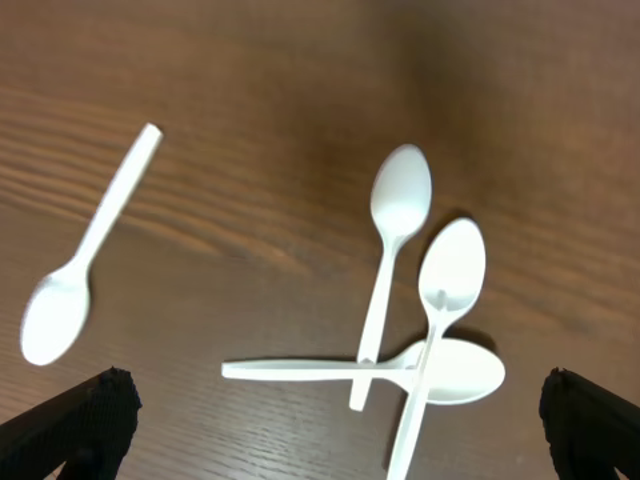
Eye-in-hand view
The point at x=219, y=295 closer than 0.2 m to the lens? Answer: No.
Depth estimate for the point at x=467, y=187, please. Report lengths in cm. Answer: The point at x=467, y=187 sits about 28.0 cm away.
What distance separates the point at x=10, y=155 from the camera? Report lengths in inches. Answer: Maybe 11.8 in.
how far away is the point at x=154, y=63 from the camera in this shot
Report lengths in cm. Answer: Around 30.3 cm.
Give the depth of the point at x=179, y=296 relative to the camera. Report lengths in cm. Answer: Somewhere near 28.1 cm.
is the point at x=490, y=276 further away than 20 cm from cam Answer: Yes.
